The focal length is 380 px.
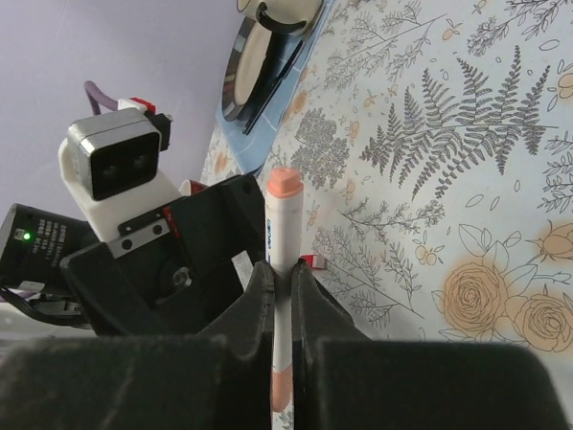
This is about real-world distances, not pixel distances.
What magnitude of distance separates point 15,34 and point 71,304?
650 millimetres

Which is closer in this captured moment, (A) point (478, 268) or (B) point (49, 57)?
(A) point (478, 268)

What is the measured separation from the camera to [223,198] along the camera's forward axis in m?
0.248

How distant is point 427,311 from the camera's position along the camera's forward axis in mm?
238

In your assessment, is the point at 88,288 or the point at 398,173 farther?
the point at 398,173

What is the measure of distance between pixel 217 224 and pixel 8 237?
125 mm

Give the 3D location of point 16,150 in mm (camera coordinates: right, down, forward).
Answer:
(-535, -127, 746)

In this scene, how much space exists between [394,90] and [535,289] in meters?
0.195

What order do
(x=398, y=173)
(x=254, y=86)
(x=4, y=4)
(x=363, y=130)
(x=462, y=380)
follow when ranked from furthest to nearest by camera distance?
(x=4, y=4)
(x=254, y=86)
(x=363, y=130)
(x=398, y=173)
(x=462, y=380)

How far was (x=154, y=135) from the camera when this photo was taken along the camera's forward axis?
0.673 feet

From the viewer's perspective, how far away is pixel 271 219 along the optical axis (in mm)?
127

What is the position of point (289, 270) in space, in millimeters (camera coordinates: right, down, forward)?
(1, 20, 133)

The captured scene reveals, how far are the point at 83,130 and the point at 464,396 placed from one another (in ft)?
0.680

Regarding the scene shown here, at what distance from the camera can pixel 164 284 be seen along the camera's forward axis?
224mm

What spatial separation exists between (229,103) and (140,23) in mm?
284

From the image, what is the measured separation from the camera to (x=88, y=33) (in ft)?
2.430

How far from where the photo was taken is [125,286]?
0.187 metres

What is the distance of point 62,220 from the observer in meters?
0.258

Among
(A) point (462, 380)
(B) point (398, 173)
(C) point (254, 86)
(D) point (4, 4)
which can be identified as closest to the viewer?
(A) point (462, 380)

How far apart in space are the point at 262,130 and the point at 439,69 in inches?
12.86

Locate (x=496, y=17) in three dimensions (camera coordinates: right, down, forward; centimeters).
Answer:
(13.4, -12.5, 23.8)

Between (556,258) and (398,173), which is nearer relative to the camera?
(556,258)

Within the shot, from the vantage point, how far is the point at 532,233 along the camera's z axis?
7.51 inches
